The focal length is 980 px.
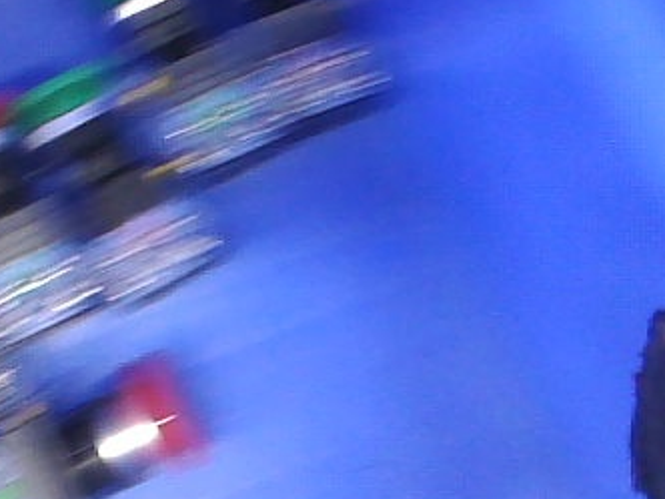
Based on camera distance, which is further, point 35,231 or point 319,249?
point 319,249

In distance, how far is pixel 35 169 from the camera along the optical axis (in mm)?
313

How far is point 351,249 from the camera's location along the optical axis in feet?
1.124

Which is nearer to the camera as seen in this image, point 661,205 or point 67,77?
point 661,205

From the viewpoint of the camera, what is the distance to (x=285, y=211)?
0.343m

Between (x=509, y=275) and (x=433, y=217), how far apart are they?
4.2 cm

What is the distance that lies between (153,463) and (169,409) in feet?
0.056

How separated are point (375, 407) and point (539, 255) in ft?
0.271

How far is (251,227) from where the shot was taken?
34.0 cm

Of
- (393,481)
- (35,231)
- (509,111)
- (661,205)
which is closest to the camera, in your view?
(661,205)

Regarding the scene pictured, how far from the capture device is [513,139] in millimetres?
265

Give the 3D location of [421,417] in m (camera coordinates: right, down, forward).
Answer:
(0.029, 0.055, 0.334)

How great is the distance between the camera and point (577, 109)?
0.226 metres

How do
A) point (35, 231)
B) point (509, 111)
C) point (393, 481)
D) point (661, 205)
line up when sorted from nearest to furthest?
point (661, 205), point (509, 111), point (35, 231), point (393, 481)

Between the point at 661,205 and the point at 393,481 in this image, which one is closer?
the point at 661,205

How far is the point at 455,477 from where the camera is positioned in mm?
331

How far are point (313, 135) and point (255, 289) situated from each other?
5.8 cm

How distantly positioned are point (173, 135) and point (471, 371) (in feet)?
0.414

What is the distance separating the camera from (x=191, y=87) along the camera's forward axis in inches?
12.48

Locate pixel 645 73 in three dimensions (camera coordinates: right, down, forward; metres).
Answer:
(0.062, -0.035, 0.198)

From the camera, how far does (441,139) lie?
1.030 ft

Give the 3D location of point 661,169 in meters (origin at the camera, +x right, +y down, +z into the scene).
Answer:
(0.066, -0.017, 0.205)

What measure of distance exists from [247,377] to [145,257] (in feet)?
0.180
